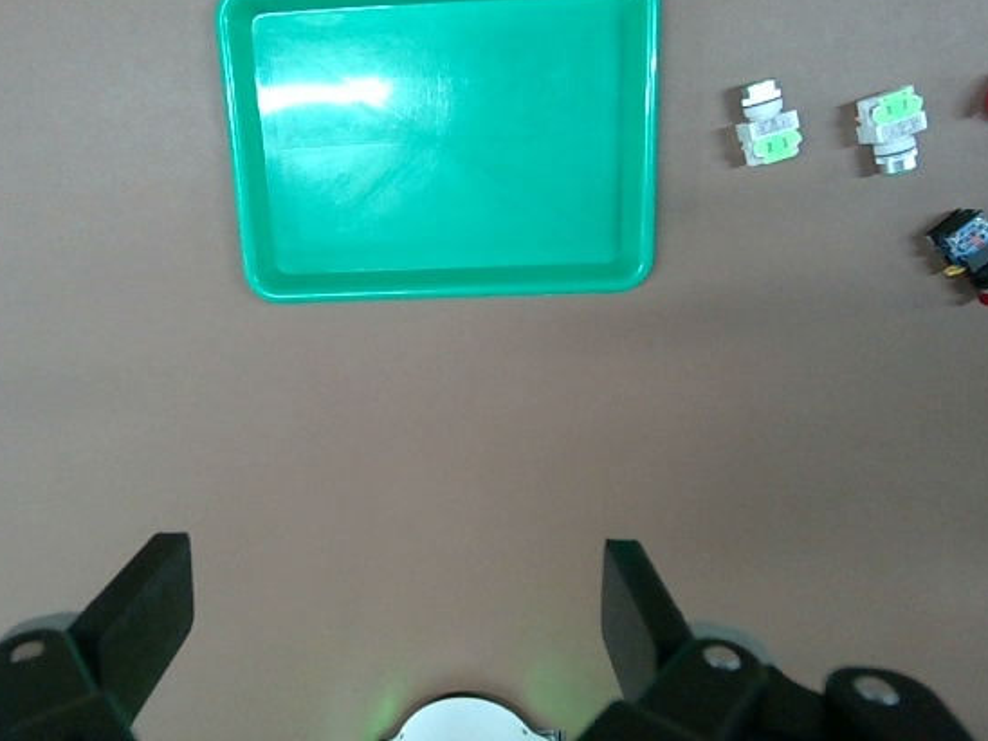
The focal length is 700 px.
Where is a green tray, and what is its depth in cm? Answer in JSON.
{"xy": [442, 128], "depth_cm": 57.0}
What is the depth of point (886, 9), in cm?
53.5
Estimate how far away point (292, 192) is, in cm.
58.8
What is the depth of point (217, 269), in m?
0.61
